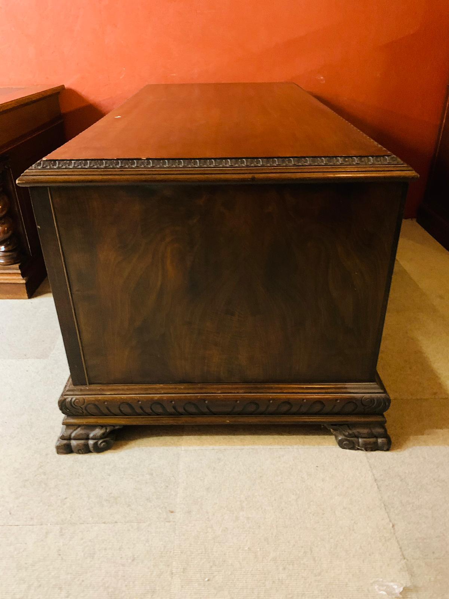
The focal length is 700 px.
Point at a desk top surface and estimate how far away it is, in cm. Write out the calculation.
Location: (220, 133)
Edge pixels: (28, 172), (411, 169)
Apparent span = sqrt((411 - 28)**2 + (172 - 169)**2) = 383 px
Actual span ~ 88.9 cm
Distance = focal length * actual span / apparent span = 700 * 88.9 / 383 = 162.5 cm
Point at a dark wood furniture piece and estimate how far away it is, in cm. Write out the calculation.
Location: (222, 263)
Edge pixels: (39, 224), (387, 299)
Apparent span = sqrt((387 - 39)**2 + (299 - 224)**2) = 356 px
Actual span ~ 78.1 cm
Distance = focal length * actual span / apparent span = 700 * 78.1 / 356 = 153.6 cm
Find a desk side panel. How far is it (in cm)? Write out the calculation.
Location: (228, 281)
Edge pixels: (54, 275), (390, 275)
Apparent span = 390 - 54 = 336 px
Actual span ~ 72.7 cm
Distance = focal length * actual span / apparent span = 700 * 72.7 / 336 = 151.5 cm
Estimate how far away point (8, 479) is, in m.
1.582
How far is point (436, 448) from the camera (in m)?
1.658
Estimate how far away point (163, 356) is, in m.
1.615
